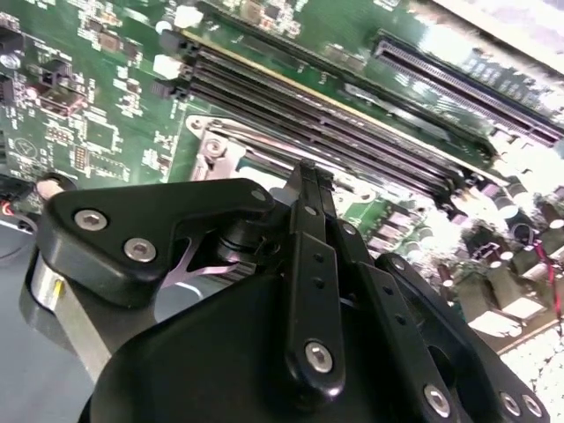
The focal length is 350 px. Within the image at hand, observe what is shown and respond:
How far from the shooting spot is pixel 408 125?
13.5cm

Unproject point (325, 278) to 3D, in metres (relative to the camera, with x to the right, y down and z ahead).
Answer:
(0.011, 0.016, 0.084)

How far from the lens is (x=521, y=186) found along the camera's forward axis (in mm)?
170

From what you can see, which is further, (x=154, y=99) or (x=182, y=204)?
(x=154, y=99)

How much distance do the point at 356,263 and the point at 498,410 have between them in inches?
1.78

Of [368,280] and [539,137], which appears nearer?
[368,280]

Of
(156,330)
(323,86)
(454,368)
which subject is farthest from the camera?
(323,86)

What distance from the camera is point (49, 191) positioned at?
0.663 feet

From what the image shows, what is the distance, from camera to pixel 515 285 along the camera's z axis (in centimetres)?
19.2

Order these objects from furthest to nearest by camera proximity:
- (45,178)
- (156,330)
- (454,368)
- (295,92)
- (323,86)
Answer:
1. (45,178)
2. (295,92)
3. (323,86)
4. (454,368)
5. (156,330)

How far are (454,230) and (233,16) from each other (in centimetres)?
15.7

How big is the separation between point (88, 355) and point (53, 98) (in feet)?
0.45

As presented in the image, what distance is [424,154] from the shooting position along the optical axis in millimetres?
166

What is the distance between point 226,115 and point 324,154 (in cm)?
5.1

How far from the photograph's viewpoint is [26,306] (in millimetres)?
81

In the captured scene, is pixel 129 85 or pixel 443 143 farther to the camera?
pixel 129 85

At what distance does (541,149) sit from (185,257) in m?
0.17

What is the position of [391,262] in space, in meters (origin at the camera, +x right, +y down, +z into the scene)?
(0.038, 0.018, 0.118)

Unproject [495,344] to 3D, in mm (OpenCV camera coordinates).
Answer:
(130, 82, 210)

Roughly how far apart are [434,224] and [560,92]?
0.08m

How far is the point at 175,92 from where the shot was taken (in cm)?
14.5

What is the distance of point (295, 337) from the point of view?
2.52 inches

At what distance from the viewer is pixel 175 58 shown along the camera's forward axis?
0.14 meters
